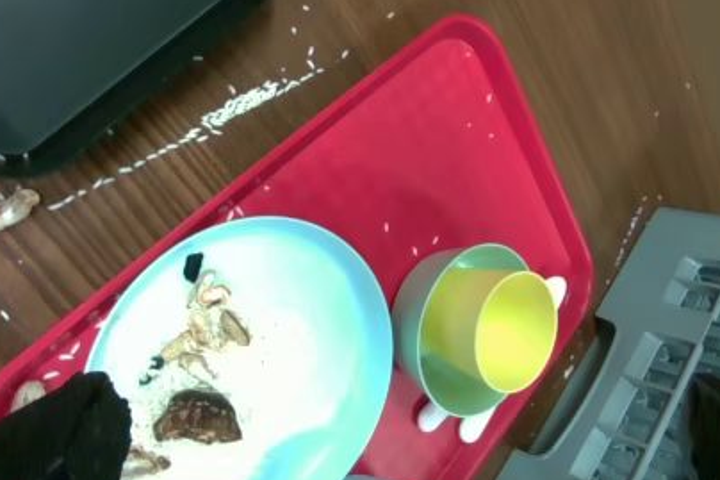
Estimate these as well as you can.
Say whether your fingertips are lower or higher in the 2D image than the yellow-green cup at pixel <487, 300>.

lower

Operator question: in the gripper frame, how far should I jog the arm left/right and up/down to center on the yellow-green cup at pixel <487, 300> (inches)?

right: 1.9 / down: 5.1

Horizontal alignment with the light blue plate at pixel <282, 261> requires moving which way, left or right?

left

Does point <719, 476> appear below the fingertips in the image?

yes

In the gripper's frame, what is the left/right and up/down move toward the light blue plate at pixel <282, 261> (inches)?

left: 2.8 / down: 4.3

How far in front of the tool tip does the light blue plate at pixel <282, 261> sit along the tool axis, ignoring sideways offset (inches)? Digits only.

8.5

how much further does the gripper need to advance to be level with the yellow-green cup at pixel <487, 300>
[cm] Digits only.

20.4

